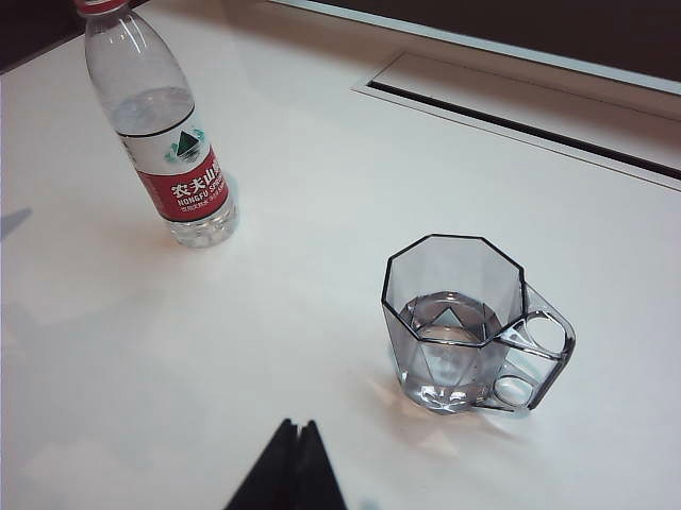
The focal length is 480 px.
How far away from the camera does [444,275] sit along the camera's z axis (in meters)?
0.319

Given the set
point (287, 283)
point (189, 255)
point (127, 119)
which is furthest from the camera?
point (189, 255)

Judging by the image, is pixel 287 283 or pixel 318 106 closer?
pixel 287 283

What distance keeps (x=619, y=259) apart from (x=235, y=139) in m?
0.410

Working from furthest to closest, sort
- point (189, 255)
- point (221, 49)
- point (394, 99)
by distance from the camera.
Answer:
point (221, 49) → point (394, 99) → point (189, 255)

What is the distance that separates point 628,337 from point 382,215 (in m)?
0.221

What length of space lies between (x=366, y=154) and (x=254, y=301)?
0.689 ft

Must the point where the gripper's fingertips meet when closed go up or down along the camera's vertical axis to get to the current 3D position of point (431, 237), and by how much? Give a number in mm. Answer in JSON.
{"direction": "up", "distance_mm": 47}

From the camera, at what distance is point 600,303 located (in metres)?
0.370

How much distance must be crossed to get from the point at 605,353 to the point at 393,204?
217 millimetres

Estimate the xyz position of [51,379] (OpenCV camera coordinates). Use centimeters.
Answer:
(-22.5, 9.7, 37.1)

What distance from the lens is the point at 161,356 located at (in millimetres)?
375

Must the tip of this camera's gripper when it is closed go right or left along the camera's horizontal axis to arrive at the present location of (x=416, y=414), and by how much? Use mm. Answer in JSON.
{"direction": "right", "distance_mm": 56}

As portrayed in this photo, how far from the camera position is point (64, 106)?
64.4 centimetres

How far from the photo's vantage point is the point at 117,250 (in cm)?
45.7

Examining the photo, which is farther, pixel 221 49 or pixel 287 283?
pixel 221 49

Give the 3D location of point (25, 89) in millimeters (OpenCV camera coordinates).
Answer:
(-456, -233, 687)

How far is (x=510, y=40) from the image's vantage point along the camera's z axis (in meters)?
0.603

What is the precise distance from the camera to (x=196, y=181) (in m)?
0.394

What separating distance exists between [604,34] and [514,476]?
479 mm

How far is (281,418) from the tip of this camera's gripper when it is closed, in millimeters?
252

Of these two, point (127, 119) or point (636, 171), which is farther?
point (636, 171)

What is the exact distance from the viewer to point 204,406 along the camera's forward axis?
1.131 ft

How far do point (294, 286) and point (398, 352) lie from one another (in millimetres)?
135

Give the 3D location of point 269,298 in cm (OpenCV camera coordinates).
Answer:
(-6.4, 3.7, 40.2)

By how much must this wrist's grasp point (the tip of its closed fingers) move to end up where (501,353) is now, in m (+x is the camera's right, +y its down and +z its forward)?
(0.094, 0.018, 0.171)

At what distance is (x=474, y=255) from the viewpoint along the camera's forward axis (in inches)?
11.71
